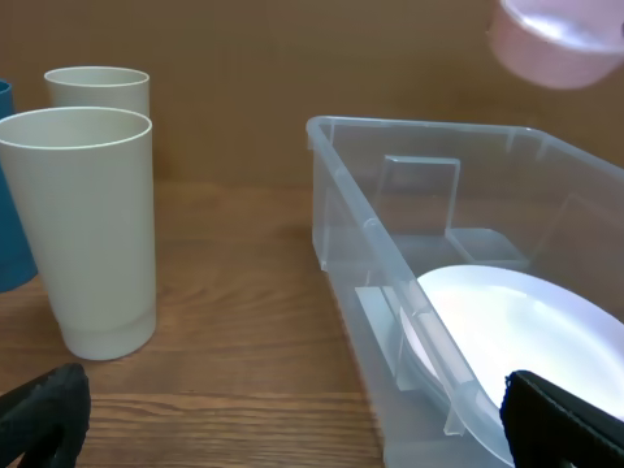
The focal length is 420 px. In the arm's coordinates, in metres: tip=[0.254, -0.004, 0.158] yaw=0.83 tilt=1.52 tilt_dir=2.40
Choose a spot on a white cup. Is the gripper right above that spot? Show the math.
White cup: at (73, 150)
Where the gripper would land: below the image
Error right in the image ≈ -0.120 m
Error up in the image ≈ 0.149 m
Image right, in the arm's axes = (cos(yaw), sin(yaw)) = (cos(0.83), sin(0.83)) = (0.675, 0.738)
Image up, in the arm's axes = (-sin(yaw), cos(yaw)) = (-0.738, 0.675)
Move = error right × image right + error up × image up = -0.120 × (0.675, 0.738) + 0.149 × (-0.738, 0.675) = (-0.191, 0.012) m
Goal = tip + move = (0.254, -0.004) + (-0.191, 0.012) = (0.063, 0.008) m
Length of the move = √((-0.191)² + 0.012²) = 0.191 m
Lined up (within 0.02 m)? 0.191 ≥ 0.02, so no
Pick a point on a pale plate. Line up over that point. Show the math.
Pale plate: at (524, 325)
Where the gripper would land: below the image
Error right in the image ≈ 0.202 m
Error up in the image ≈ 0.203 m
Image right, in the arm's axes = (cos(yaw), sin(yaw)) = (cos(0.83), sin(0.83)) = (0.675, 0.738)
Image up, in the arm's axes = (-sin(yaw), cos(yaw)) = (-0.738, 0.675)
Move = error right × image right + error up × image up = 0.202 × (0.675, 0.738) + 0.203 × (-0.738, 0.675) = (-0.013, 0.286) m
Goal = tip + move = (0.254, -0.004) + (-0.013, 0.286) = (0.241, 0.282) m
Length of the move = √((-0.013)² + 0.286²) = 0.286 m
Lined up to begin with (within 0.02 m)? 0.286 ≥ 0.02, so no
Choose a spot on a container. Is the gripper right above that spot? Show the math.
Container: at (443, 194)
Where the gripper would land: below the image
Error right in the image ≈ 0.179 m
Error up in the image ≈ 0.388 m
Image right, in the arm's axes = (cos(yaw), sin(yaw)) = (cos(0.83), sin(0.83)) = (0.675, 0.738)
Image up, in the arm's axes = (-sin(yaw), cos(yaw)) = (-0.738, 0.675)
Move = error right × image right + error up × image up = 0.179 × (0.675, 0.738) + 0.388 × (-0.738, 0.675) = (-0.166, 0.394) m
Goal = tip + move = (0.254, -0.004) + (-0.166, 0.394) = (0.088, 0.390) m
Length of the move = √((-0.166)² + 0.394²) = 0.428 m
Lined up (within 0.02 m)? 0.428 ≥ 0.02, so no
